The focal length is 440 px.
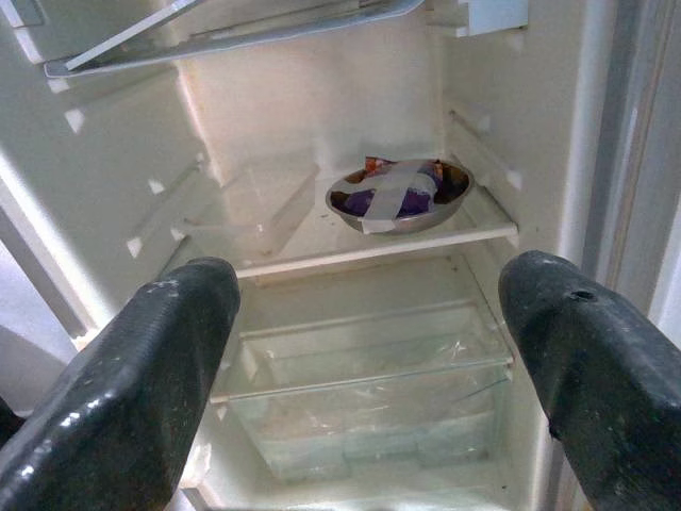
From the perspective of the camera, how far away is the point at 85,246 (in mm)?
366

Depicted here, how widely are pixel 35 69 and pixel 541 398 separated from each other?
1.362 feet

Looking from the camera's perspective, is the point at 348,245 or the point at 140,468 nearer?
the point at 140,468

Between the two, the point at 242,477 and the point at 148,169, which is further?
the point at 242,477

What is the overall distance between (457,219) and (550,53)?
0.187 meters

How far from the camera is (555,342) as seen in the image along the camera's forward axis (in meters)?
0.077

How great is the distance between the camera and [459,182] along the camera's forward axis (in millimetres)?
489

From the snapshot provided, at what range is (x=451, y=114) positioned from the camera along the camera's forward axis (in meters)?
0.562

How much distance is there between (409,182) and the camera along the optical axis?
0.472m

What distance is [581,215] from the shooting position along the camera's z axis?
0.312m

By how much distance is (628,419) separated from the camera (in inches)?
2.33

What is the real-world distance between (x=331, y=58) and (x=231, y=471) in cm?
54.8

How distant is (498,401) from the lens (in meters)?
0.571

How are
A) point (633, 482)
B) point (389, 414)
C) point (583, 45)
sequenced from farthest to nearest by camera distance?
point (389, 414), point (583, 45), point (633, 482)

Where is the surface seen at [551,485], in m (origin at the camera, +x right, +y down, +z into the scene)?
(0.232, 0.259, 0.482)

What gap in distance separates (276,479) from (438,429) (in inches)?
9.67

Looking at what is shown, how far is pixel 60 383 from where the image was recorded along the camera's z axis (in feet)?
0.189

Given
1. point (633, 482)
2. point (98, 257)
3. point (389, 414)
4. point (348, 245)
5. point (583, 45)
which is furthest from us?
point (389, 414)

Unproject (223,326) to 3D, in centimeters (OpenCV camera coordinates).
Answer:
(-2.6, 1.5, 9.3)

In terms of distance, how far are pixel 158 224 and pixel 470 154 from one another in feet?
1.205

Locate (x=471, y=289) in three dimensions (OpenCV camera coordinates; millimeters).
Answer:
(179, 48, 609)

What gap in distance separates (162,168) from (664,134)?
476mm

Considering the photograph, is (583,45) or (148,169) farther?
(148,169)
